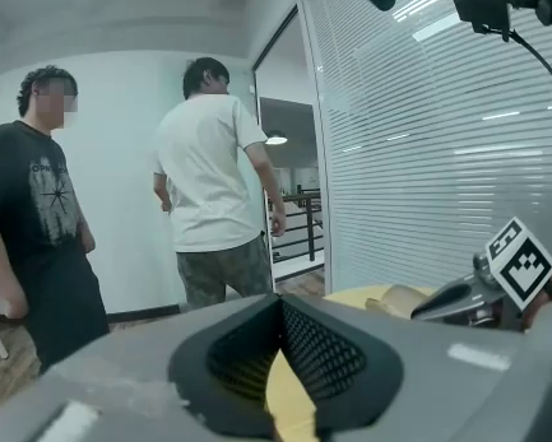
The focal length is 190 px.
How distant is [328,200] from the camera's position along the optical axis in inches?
38.40

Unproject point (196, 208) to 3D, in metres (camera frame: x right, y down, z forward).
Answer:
(-0.293, -0.043, 0.682)

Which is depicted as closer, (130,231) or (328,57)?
(328,57)

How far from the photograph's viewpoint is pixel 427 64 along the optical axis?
1.372ft

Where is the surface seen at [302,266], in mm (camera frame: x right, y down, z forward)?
(319, 554, 2298)

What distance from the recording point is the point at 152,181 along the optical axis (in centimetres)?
136.4

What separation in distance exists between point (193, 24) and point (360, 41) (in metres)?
1.806

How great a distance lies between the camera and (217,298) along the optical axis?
0.802m

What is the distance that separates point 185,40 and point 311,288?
112.78 inches

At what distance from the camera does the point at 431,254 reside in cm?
58.2

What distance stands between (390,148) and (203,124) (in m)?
0.724

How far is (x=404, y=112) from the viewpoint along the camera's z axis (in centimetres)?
55.5

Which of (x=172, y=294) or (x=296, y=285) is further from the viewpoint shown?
(x=296, y=285)

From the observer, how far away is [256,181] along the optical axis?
173.7cm

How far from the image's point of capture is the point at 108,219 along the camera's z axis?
4.137 feet

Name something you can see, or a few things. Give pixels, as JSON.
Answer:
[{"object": "table", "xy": [291, 400]}]

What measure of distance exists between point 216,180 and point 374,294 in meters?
0.670

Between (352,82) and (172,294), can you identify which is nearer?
(352,82)
